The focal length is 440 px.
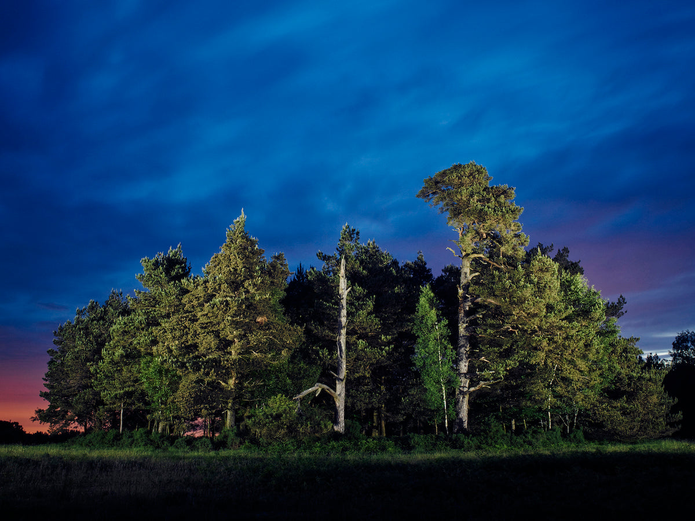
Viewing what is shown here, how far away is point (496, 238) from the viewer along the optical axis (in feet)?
120

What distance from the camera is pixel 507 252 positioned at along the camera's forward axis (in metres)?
33.8

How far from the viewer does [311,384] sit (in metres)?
36.9

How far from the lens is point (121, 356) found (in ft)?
132

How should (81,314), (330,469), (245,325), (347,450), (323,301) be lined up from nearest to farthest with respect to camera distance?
(330,469) < (347,450) < (245,325) < (323,301) < (81,314)

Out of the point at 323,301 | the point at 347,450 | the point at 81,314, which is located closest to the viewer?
the point at 347,450

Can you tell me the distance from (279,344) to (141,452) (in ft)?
37.5

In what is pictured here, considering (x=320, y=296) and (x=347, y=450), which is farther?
(x=320, y=296)

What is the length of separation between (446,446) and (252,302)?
17.1m

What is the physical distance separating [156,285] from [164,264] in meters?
2.92

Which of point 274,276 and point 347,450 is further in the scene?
point 274,276

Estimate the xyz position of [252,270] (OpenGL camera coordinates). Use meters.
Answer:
(-7.79, -0.83, -35.94)

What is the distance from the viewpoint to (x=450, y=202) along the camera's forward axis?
125ft

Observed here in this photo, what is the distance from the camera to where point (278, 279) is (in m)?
37.6

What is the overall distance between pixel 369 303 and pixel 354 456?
50.0 ft

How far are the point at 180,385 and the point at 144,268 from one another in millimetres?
16686

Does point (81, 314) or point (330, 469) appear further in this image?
point (81, 314)

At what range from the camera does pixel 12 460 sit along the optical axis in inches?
800

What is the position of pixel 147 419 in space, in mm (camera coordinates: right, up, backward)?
(-23953, -19100, -52625)

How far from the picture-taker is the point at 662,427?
32500mm

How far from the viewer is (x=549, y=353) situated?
98.7 feet

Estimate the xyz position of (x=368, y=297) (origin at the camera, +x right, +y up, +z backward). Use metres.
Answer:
(1.85, -3.27, -38.53)

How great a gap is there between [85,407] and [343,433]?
92.6 ft
